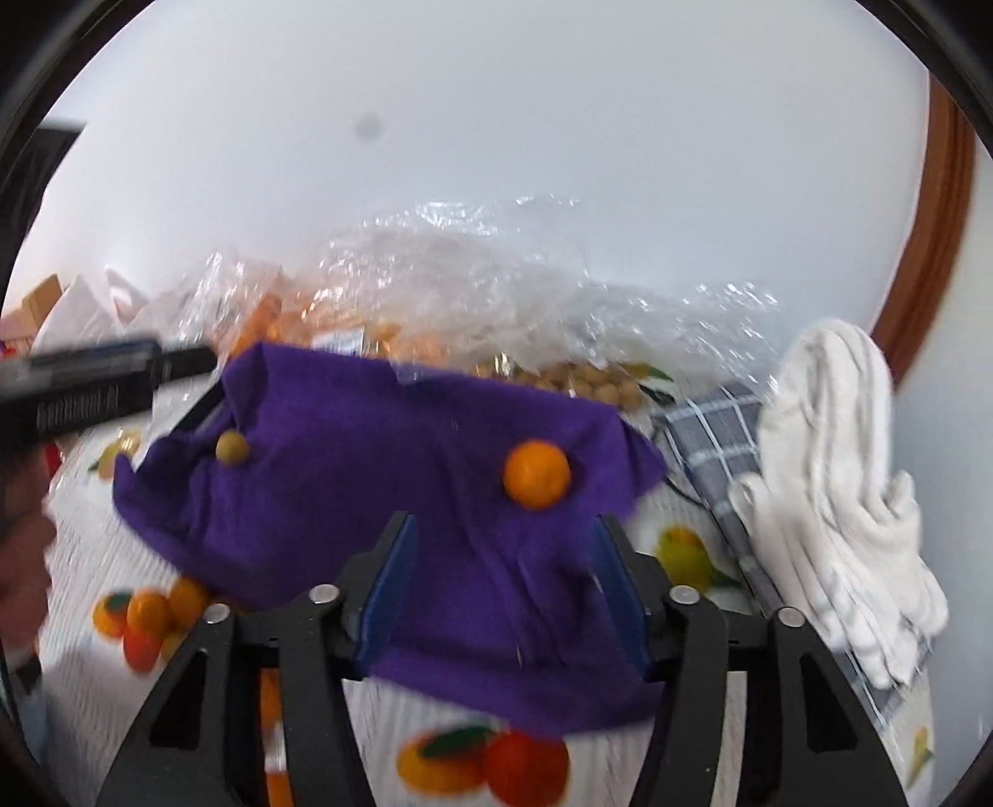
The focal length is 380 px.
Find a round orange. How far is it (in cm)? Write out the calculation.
Pixel: (535, 469)
Opposite edges: (537, 440), (537, 509)
Size in pixels = 509 - 440 = 69 px
Actual size ≈ 4.3 cm
Depth = focal length × actual size / size in pixels = 380 × 4.3 / 69 = 23.7 cm
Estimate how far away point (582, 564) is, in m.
0.200
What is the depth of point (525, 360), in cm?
29.2
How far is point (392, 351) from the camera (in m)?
0.302
